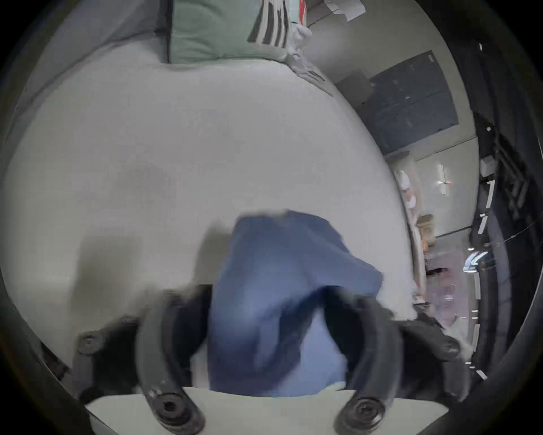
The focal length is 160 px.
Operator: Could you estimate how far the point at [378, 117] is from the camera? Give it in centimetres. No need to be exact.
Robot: 200 cm
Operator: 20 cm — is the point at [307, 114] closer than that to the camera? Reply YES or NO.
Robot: NO
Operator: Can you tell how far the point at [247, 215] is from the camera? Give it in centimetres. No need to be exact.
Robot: 15 cm
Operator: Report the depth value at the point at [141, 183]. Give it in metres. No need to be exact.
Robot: 0.10 m
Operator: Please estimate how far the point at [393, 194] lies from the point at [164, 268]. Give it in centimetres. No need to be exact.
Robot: 127 cm
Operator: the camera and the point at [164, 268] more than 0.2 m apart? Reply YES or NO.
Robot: NO
